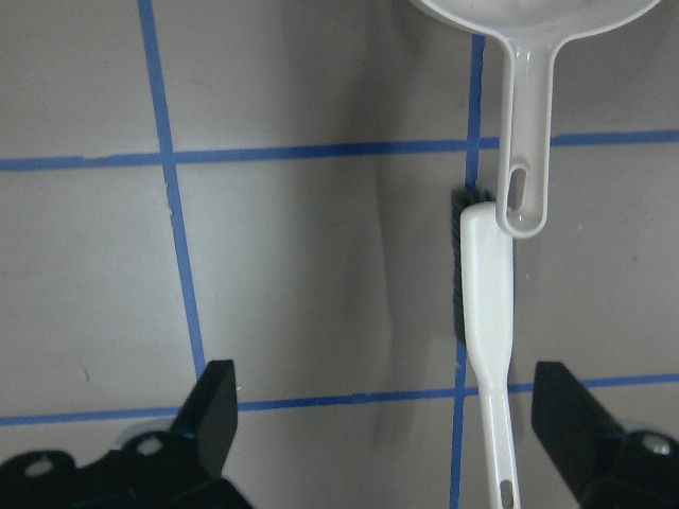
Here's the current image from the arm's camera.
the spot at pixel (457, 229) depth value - 41 centimeters
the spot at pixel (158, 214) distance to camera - 40 centimeters
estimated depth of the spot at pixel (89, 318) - 43 centimeters
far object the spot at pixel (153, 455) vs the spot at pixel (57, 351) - The spot at pixel (57, 351)
